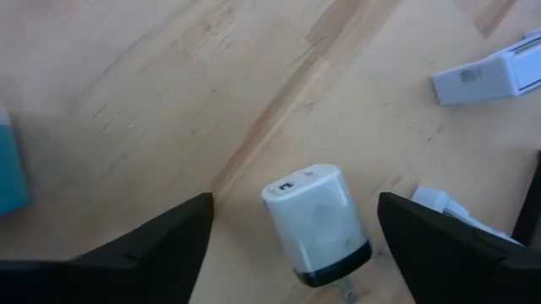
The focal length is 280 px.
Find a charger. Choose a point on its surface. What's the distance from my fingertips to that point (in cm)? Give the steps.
Where the fingertips would meet: at (298, 202), depth ≈ 11.0 cm
Charger: at (308, 201), depth ≈ 8.9 cm
Ahead = object depth - fingertip depth = 8.9 - 11.0 = -2.1 cm
Right of the fingertips ≈ 0.2 cm
Down from the fingertips ≈ -0.4 cm
Distance = sqrt(ahead^2 + right^2 + down^2) = sqrt((-2.1)^2 + 0.2^2 + (-0.4)^2) = 2.1 cm
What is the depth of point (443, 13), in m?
0.127
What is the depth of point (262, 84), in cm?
11.2
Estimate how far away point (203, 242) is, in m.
0.095
